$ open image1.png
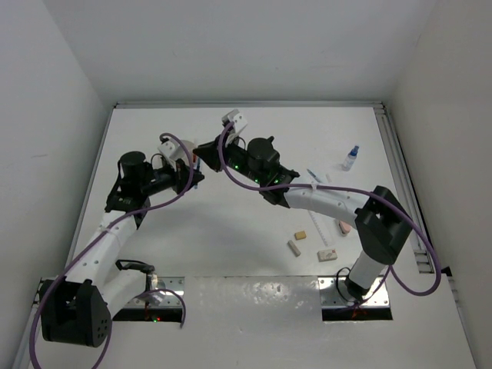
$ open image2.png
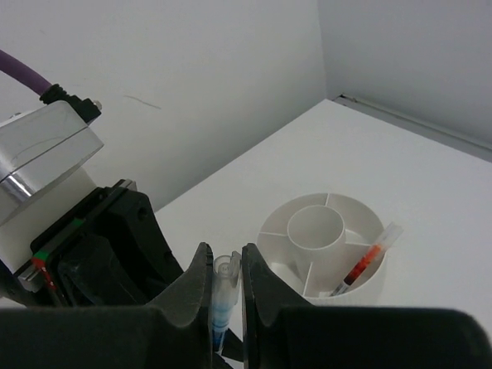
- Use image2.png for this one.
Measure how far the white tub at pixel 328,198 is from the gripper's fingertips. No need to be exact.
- 11 in
